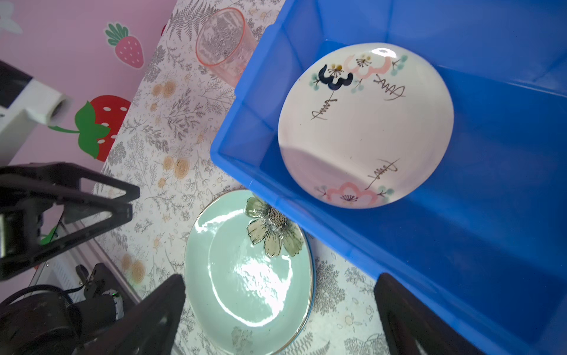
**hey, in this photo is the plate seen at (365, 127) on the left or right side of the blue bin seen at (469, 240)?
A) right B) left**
B) left

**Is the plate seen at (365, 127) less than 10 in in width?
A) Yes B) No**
A) Yes

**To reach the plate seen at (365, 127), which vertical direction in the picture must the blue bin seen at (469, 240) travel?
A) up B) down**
A) up

